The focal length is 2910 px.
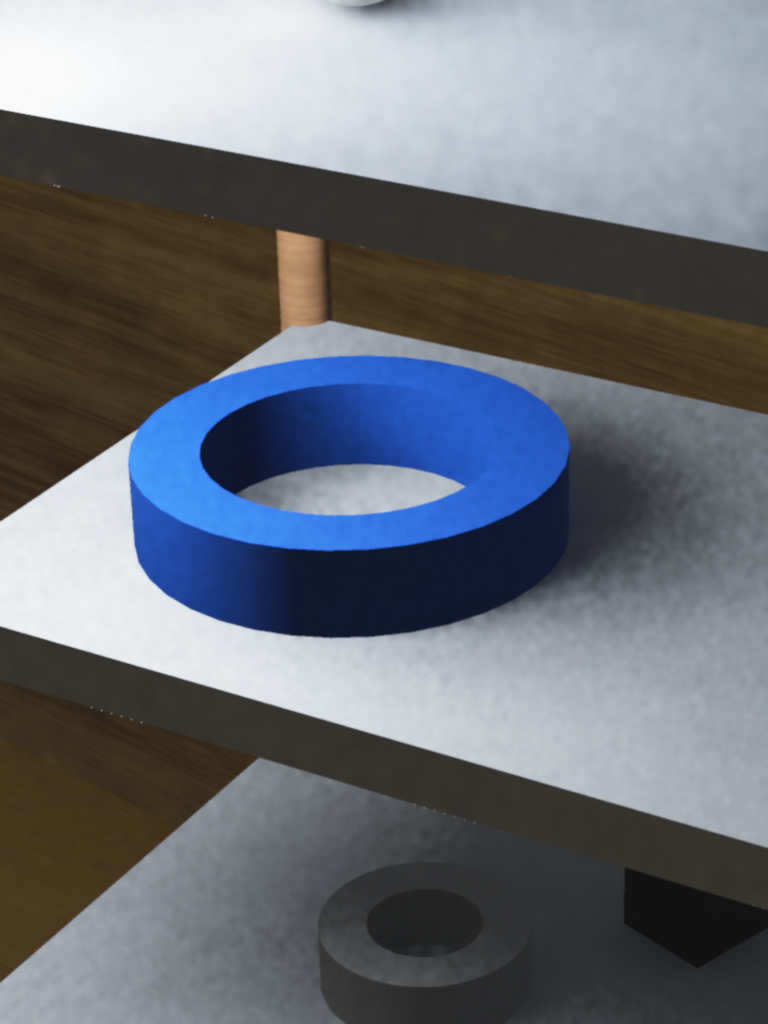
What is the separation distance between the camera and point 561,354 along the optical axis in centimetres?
141.4

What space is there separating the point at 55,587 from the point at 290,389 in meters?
0.088

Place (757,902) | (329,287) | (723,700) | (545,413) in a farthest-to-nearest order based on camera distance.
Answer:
1. (329,287)
2. (545,413)
3. (723,700)
4. (757,902)

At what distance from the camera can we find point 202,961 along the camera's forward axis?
0.815 m

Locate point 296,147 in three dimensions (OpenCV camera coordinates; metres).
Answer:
(-0.018, -0.077, 0.616)

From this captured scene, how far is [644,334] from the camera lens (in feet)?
4.506

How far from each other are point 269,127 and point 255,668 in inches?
5.33

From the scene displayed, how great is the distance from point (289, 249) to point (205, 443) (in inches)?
4.95

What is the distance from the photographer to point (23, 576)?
734 millimetres

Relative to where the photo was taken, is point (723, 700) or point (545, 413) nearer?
point (723, 700)

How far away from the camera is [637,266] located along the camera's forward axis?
57.4 cm

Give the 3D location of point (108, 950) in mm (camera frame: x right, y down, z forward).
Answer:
(-78, 123, 820)

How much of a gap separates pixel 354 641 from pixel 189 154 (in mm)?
138

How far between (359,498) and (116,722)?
3.380 ft

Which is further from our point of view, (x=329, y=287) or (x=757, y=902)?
(x=329, y=287)

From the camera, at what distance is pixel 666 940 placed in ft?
2.664

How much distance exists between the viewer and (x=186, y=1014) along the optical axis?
79.3cm

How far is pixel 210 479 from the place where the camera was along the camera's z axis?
0.726 meters

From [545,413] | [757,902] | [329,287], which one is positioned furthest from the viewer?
[329,287]

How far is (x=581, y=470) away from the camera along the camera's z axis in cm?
77.8

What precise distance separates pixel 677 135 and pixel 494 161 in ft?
0.135

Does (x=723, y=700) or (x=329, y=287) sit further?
(x=329, y=287)

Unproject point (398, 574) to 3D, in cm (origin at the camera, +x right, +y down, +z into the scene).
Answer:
(0.3, 1.5, 69.5)
